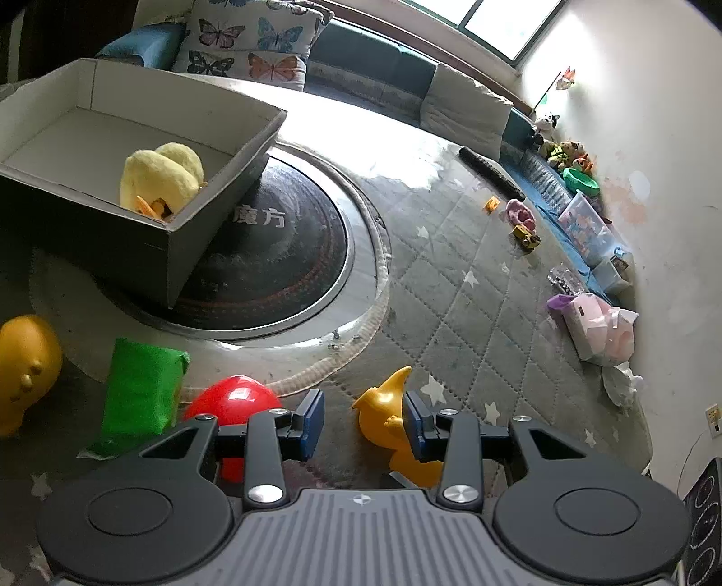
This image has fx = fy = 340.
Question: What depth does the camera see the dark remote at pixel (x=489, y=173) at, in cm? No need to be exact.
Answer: Roughly 59 cm

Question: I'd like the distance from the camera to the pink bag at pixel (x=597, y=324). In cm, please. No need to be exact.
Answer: Roughly 36 cm

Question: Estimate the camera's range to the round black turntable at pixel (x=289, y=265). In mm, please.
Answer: Roughly 252 mm

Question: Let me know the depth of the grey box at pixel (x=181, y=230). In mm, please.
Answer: Roughly 145 mm

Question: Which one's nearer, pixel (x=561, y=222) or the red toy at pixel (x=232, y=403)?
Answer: The red toy at pixel (x=232, y=403)

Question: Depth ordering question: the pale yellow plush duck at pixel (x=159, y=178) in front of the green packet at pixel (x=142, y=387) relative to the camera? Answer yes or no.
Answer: No

